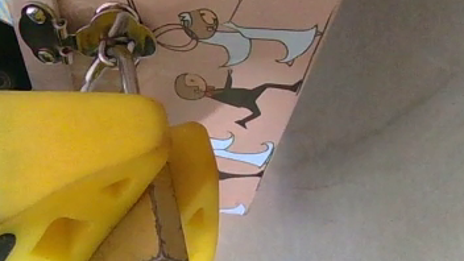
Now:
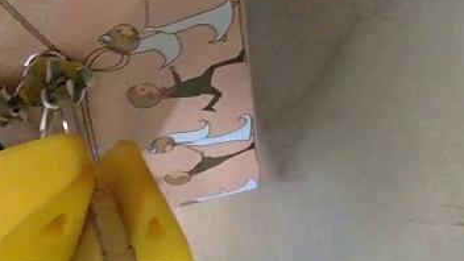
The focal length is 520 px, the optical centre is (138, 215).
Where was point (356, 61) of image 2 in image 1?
[440, 118]
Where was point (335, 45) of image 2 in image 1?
[417, 97]
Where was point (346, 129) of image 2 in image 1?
[405, 184]
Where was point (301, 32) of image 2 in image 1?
[376, 75]
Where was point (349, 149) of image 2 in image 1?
[404, 205]
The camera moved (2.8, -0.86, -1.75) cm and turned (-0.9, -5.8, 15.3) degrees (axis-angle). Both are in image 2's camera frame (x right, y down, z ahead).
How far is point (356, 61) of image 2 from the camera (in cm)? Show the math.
In image 1: (440, 118)
Lens distortion: small
With the camera's turn undone = (440, 118) rotated by (0.9, 5.8, -15.3) degrees = (475, 14)
Disparity in x = 475 - 356 = 119 px
Pixels from centre = 475 - 138 = 337 px
Depth = (focal length * move right - pixels from centre * move ahead) / disparity = (520 * 2.8 - 337 * (-1.75)) / 119 = (1456 - (-589.75)) / 119 = 2045.75 / 119 = 17.2 cm
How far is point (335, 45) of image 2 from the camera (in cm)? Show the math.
In image 1: (417, 97)
Lens distortion: small
With the camera's turn undone = (417, 97) rotated by (0.9, 5.8, -15.3) degrees = (444, 0)
Disparity in x = 444 - 335 = 109 px
Pixels from centre = 444 - 138 = 306 px
Depth = (focal length * move right - pixels from centre * move ahead) / disparity = (520 * 2.8 - 306 * (-1.75)) / 109 = (1456 - (-535.5)) / 109 = 1991.5 / 109 = 18.3 cm
